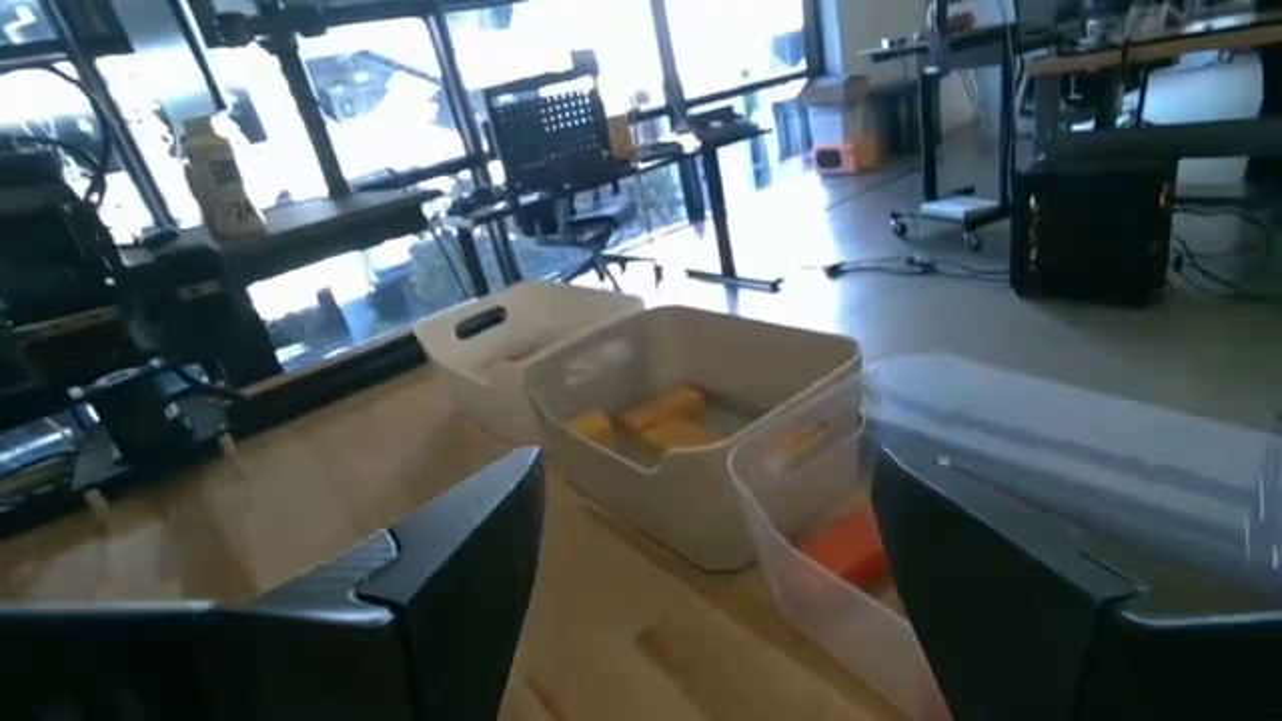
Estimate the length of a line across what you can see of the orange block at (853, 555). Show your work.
True size ≈ 3.3 cm
Opposite edges: (834, 525), (873, 586)
Size in pixels = √((873 - 834)² + (586 - 525)²) = 72 px
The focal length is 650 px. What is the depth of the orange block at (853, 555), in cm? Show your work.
Distance from the camera = focal length · true size / size in pixels = 650 · 3.3 / 72 = 29.8 cm
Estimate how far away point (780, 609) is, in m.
0.304
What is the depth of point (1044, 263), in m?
2.567
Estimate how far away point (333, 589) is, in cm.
6.1
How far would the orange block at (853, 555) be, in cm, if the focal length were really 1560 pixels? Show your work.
Distance from the camera = focal length · true size / size in pixels = 1560 · 3.3 / 72 = 71.5 cm
